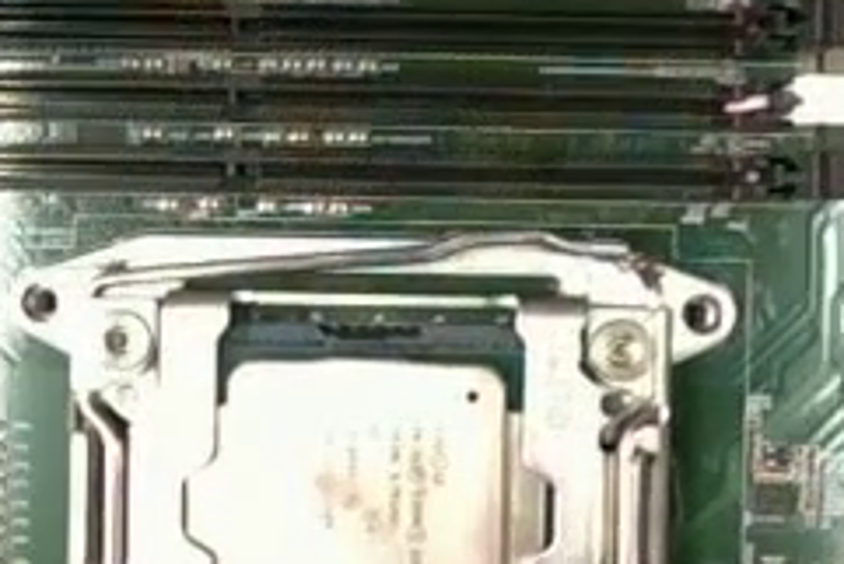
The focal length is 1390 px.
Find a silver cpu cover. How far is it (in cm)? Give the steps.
Location: (400, 502)
Endpoints: (76, 500), (668, 505)
Apparent size = sqrt((668 - 76)^2 + (505 - 500)^2) = 592 px
Physical size ≈ 8.2 cm
Depth = focal length * physical size / apparent size = 1390 * 8.2 / 592 = 19.3 cm
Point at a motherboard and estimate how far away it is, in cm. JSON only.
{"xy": [36, 376], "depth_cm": 19.8}
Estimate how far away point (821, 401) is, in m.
0.197
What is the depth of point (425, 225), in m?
0.197
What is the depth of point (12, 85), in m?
0.196
